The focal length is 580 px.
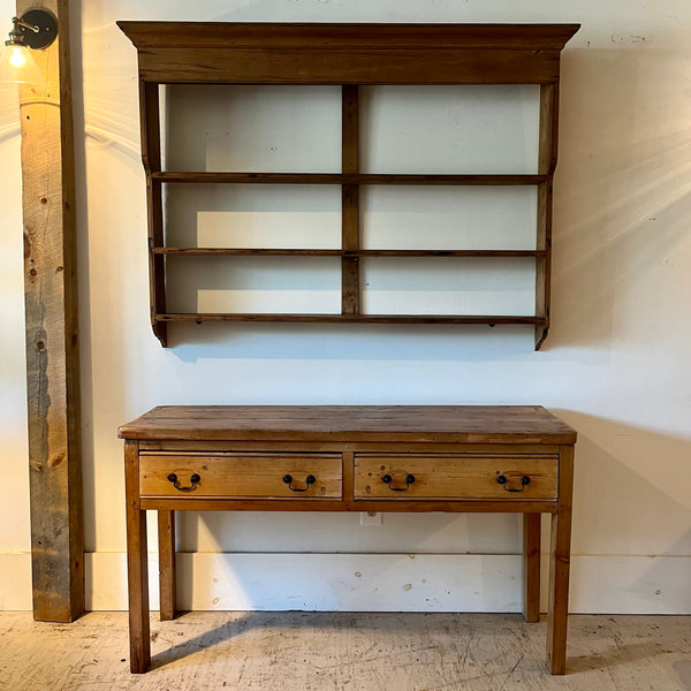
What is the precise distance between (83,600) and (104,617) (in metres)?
0.11

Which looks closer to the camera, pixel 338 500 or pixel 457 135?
pixel 338 500

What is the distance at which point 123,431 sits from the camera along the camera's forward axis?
1822 mm

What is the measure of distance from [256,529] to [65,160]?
1574mm

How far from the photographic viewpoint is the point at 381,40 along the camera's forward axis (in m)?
1.96

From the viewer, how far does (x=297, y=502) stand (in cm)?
184

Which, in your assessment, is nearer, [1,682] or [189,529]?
[1,682]

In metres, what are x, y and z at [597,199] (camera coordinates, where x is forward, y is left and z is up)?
(2.18, -0.95, 0.55)

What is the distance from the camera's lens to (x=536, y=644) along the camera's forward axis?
2.06m

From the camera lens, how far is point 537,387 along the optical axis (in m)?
2.24

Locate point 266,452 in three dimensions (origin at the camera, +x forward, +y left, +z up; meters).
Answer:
(1.83, 0.25, -0.34)

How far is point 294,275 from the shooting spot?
7.29 ft

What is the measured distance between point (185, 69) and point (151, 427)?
1.22 m

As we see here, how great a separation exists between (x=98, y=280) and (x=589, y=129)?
6.40 feet

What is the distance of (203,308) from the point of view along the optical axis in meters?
2.23

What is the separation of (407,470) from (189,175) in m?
1.25

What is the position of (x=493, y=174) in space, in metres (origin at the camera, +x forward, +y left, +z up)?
(2.12, -0.54, 0.63)

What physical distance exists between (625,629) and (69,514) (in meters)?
2.14

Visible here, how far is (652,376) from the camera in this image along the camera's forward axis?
222cm

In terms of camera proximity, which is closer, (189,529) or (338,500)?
(338,500)

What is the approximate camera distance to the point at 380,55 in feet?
6.51
